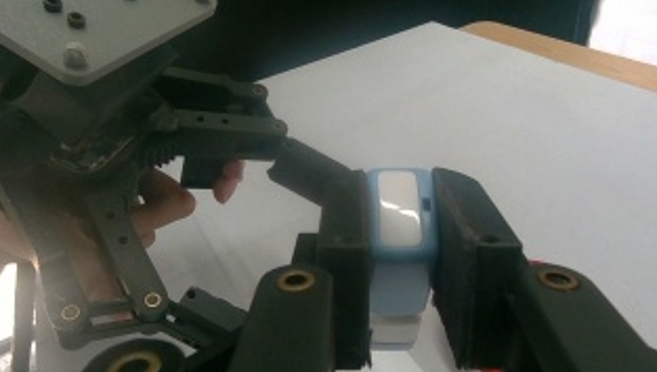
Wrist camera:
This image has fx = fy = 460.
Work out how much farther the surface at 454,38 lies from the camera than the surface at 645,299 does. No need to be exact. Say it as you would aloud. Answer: thirteen inches
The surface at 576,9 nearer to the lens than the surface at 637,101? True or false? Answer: false
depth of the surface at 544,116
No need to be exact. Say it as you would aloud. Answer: fifteen inches
